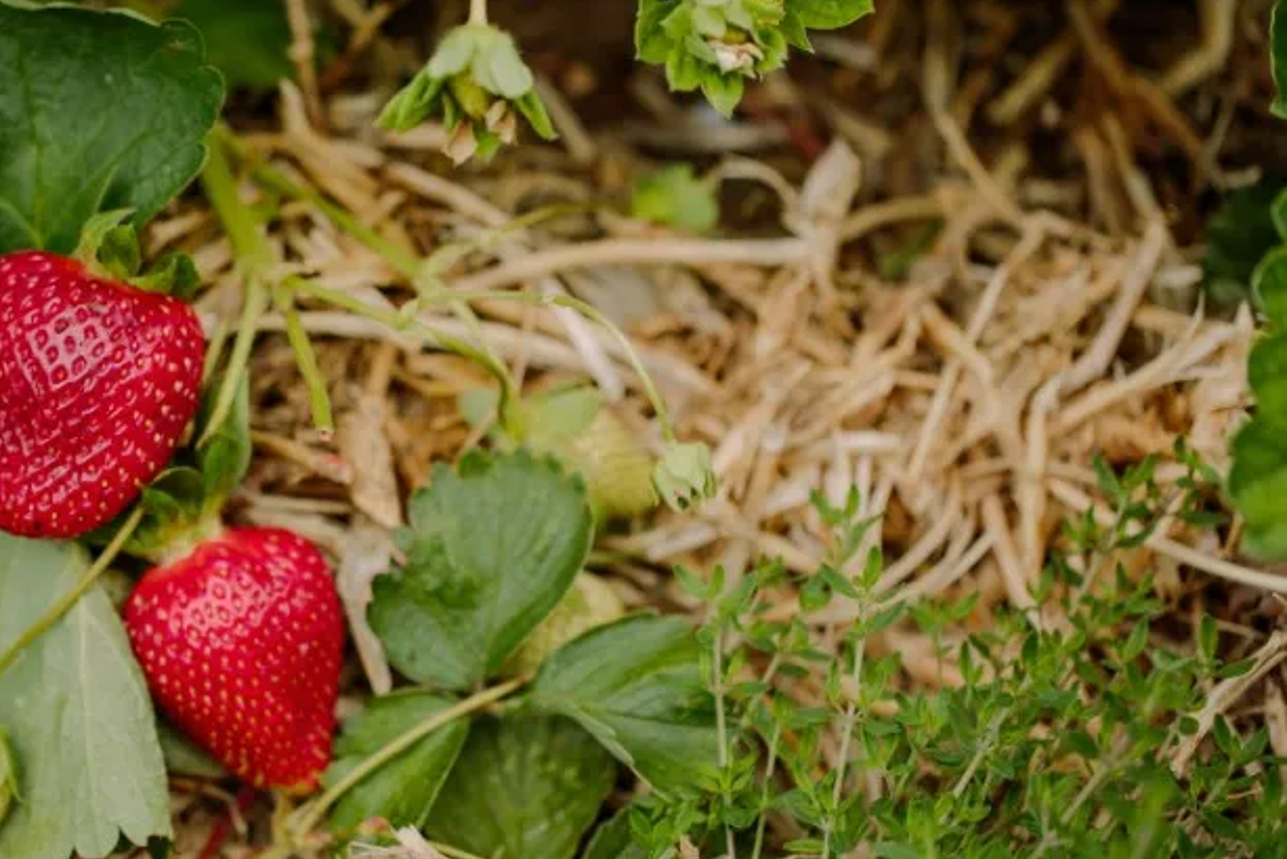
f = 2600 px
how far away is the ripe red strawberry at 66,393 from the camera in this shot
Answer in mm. Roughly 344 millimetres.
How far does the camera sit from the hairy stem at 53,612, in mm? Looks like 356 millimetres.
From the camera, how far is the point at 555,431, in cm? Close to 37.1 centimetres.
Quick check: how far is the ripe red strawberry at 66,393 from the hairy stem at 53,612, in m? The distance is about 0.032 metres.
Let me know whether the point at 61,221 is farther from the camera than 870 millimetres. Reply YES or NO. NO
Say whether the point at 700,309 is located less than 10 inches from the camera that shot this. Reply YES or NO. NO
